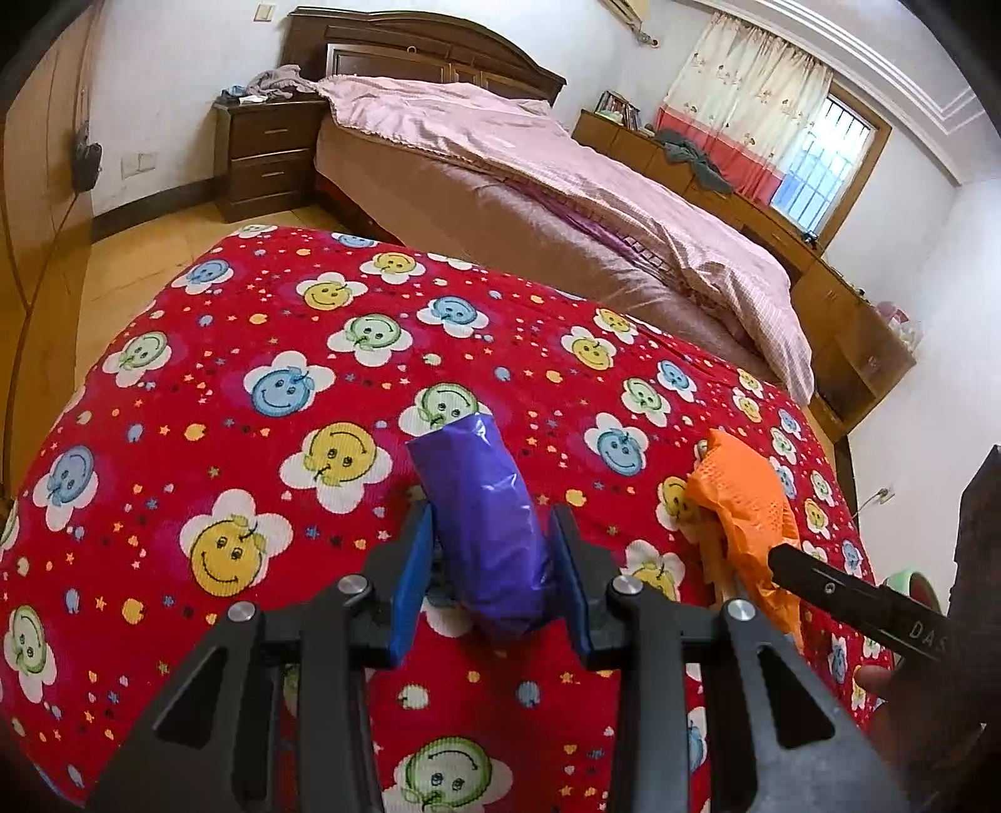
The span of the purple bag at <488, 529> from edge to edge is 1 in.
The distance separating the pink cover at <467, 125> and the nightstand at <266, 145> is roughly 31 in.
